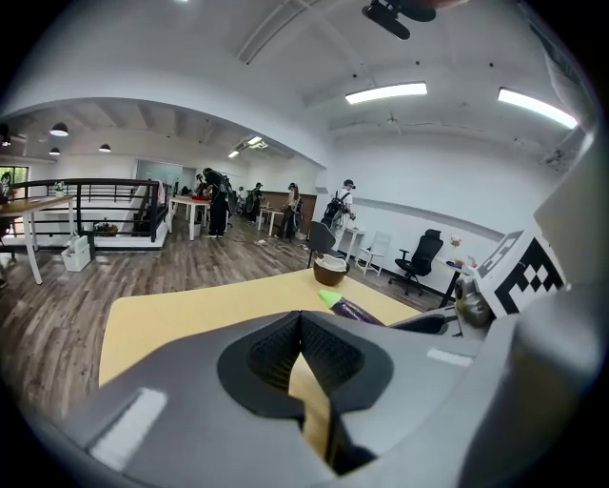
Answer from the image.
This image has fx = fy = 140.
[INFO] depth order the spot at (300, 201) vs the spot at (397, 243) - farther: the spot at (300, 201)
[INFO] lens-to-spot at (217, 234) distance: 10.0 feet
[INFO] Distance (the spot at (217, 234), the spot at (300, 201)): 8.0 feet
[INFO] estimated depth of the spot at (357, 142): 10.7 feet
